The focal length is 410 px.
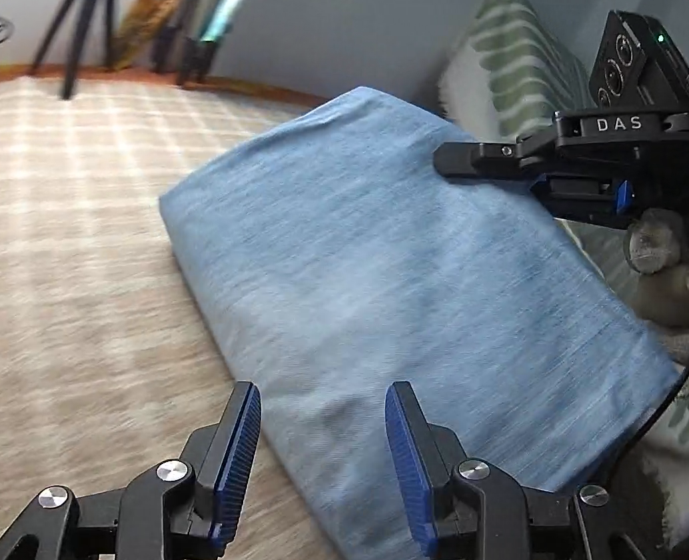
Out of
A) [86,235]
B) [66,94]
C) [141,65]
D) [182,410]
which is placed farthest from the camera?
[141,65]

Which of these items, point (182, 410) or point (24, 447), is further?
point (182, 410)

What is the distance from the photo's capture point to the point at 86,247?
237 millimetres

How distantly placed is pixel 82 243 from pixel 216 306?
4.71 inches

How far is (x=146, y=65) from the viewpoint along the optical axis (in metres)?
0.45

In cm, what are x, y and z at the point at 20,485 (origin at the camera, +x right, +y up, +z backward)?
(-14.7, -9.5, -12.6)

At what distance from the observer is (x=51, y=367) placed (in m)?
0.17

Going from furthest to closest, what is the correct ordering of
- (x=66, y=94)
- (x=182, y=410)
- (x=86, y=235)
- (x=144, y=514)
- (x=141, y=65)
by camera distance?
(x=141, y=65), (x=66, y=94), (x=86, y=235), (x=182, y=410), (x=144, y=514)

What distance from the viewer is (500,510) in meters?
0.06

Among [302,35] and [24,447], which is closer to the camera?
[24,447]

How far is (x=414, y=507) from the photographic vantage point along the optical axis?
0.258ft

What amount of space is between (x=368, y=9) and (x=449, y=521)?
71.8cm

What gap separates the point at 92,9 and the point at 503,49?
2.353 feet

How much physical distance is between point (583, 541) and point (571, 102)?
1077mm

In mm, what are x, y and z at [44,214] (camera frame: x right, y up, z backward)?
(-216, 49, -236)

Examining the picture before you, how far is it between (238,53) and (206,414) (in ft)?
1.73

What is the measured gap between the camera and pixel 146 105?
1.324 ft

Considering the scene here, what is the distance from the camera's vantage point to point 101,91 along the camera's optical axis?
387 mm

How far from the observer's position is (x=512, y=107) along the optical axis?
704 mm

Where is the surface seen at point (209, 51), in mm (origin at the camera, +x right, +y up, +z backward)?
(-161, 280, -423)

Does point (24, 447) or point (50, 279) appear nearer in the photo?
point (24, 447)

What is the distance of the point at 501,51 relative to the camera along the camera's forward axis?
0.68 metres

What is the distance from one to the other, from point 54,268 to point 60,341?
0.06 metres
